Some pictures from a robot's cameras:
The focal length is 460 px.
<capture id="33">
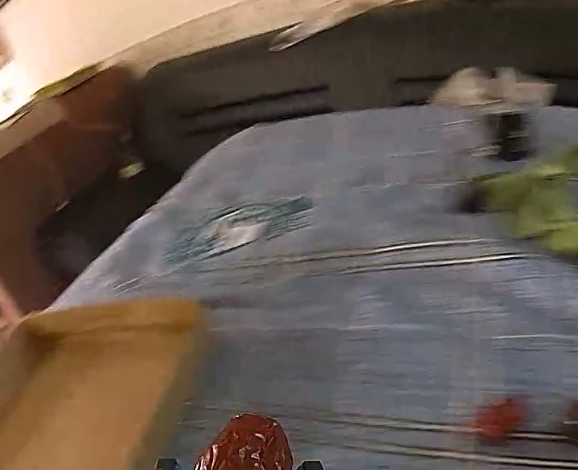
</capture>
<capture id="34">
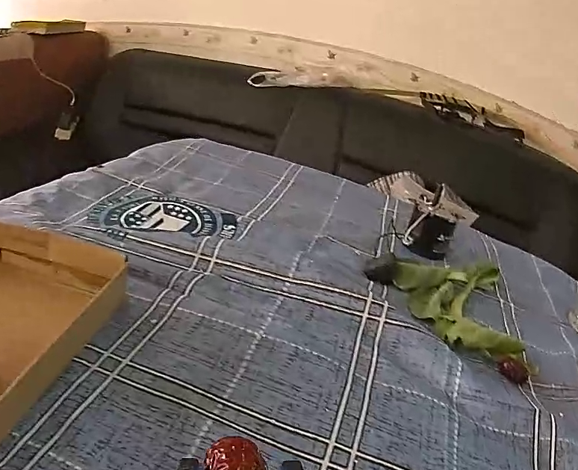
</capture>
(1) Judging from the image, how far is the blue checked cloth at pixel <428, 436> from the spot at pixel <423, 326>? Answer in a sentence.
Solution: The 3D distance between the blue checked cloth at pixel <428, 436> and the spot at pixel <423, 326> comes to 136 mm.
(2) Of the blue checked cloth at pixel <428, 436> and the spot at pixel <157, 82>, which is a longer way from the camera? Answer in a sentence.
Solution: Comparing how far the blue checked cloth at pixel <428, 436> and the spot at pixel <157, 82> are from the camera, the farther is the spot at pixel <157, 82>.
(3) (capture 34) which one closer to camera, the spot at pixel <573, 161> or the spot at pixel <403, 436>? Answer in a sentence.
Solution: The spot at pixel <573, 161> and the spot at pixel <403, 436> differ in depth, and the closer of them is the spot at pixel <403, 436>.
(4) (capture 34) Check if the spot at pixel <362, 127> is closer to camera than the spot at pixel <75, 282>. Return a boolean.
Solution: false
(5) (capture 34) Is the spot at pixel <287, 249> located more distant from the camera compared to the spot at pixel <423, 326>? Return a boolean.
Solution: true
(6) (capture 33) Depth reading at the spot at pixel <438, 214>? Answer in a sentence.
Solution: The picture puts the spot at pixel <438, 214> at a depth of 397 mm.
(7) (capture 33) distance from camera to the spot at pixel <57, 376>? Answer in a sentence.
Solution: The z-distance from the camera to the spot at pixel <57, 376> is 344 mm.
